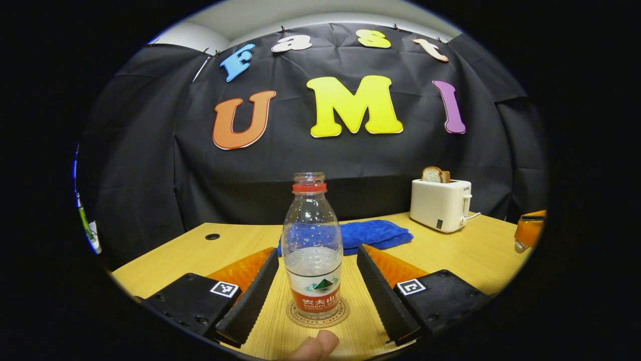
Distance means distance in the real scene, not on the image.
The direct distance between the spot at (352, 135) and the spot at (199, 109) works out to 73.6 cm.
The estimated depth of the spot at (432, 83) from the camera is 46.2 cm.
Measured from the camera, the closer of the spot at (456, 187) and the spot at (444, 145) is the spot at (456, 187).
